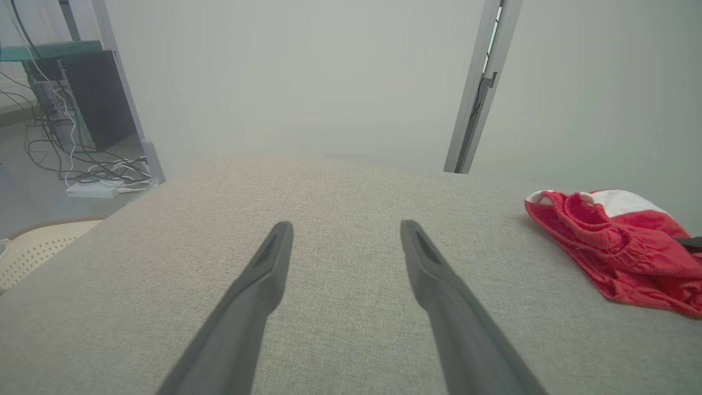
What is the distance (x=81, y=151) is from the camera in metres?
1.202

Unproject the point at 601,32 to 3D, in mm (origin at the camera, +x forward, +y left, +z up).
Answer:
(535, -514, 340)

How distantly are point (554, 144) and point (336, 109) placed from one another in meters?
0.551

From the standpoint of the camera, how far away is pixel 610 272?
0.225 meters

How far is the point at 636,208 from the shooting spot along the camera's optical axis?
0.277 metres

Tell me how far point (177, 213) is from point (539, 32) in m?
0.744

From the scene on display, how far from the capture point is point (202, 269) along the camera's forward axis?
23.3 centimetres

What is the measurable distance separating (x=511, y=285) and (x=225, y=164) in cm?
43.3

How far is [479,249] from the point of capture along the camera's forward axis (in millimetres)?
264

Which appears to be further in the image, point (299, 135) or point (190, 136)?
point (190, 136)

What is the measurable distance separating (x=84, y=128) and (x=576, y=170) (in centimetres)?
189.8

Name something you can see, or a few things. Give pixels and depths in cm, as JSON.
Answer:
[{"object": "garment", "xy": [615, 242], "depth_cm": 22.0}]

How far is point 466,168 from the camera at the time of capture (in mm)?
739

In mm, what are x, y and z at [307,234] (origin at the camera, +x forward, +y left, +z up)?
(275, 45, -38)

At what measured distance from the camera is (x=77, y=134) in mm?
1183

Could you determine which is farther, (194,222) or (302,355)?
(194,222)

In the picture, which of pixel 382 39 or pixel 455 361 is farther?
pixel 382 39

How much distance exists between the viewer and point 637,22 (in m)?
0.512
